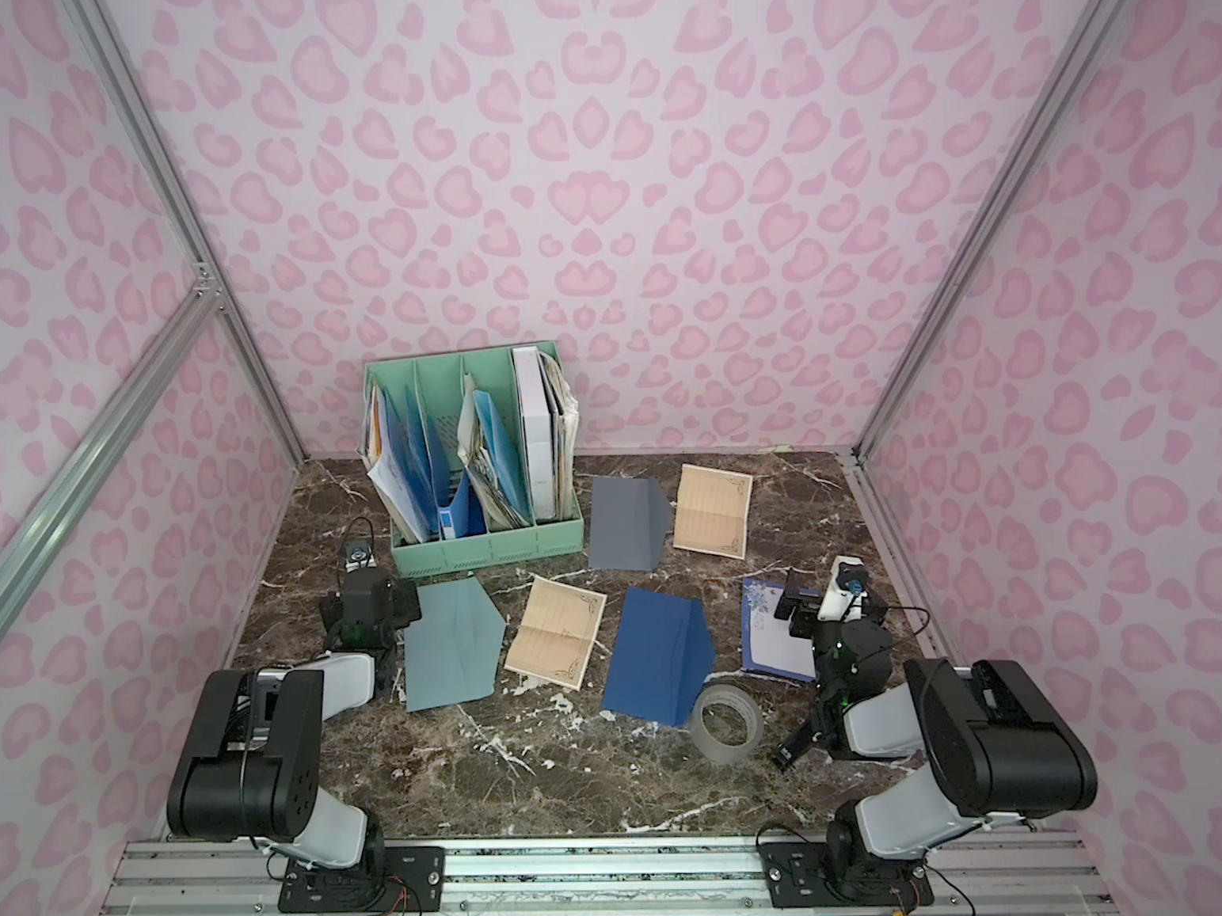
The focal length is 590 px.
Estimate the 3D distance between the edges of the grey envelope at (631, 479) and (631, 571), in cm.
20.7
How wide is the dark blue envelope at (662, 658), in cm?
15.5
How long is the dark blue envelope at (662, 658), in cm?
21.8
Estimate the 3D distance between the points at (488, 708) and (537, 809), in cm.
15.9
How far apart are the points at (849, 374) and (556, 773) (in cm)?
89.6
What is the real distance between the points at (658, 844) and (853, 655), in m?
0.357
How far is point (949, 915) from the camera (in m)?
0.726
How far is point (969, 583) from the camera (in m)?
0.982
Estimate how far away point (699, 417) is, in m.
1.215
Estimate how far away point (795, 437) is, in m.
1.252
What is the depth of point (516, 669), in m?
0.924
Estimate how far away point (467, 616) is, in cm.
99.2
